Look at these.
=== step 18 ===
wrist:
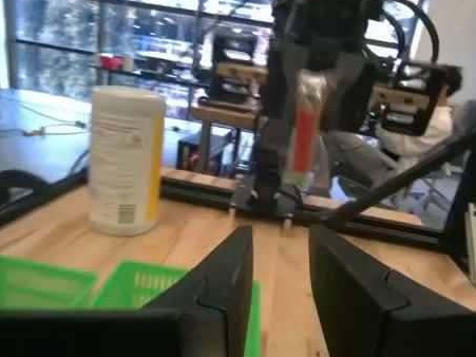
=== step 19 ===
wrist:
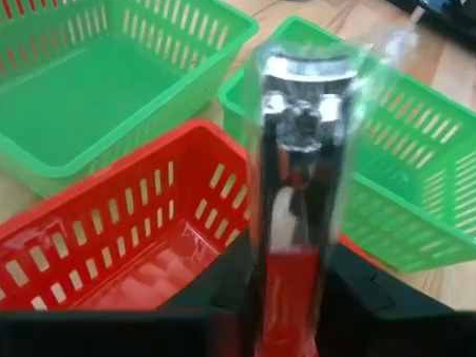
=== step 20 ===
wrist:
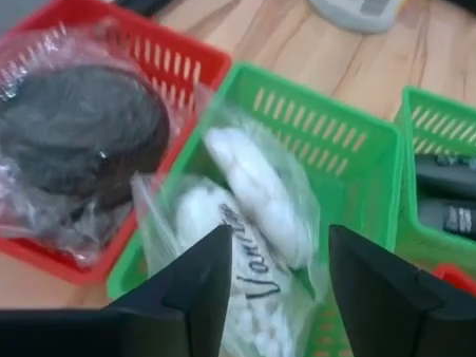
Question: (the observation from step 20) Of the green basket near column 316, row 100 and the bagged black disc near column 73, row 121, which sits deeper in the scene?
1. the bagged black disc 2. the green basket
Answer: 2

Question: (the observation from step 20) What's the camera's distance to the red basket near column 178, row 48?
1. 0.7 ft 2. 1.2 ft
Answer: 1

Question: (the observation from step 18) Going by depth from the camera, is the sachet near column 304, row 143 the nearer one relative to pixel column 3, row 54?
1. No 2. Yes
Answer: 2

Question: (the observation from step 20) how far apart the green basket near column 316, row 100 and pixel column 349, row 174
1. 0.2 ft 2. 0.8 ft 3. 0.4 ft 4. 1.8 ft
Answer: 1

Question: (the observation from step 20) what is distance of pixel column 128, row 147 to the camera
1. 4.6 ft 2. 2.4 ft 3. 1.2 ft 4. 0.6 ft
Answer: 4

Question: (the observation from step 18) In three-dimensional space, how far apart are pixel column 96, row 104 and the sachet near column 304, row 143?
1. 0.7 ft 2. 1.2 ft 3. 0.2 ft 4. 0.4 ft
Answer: 2

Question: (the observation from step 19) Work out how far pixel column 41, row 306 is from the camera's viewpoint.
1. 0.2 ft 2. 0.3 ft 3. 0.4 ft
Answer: 3

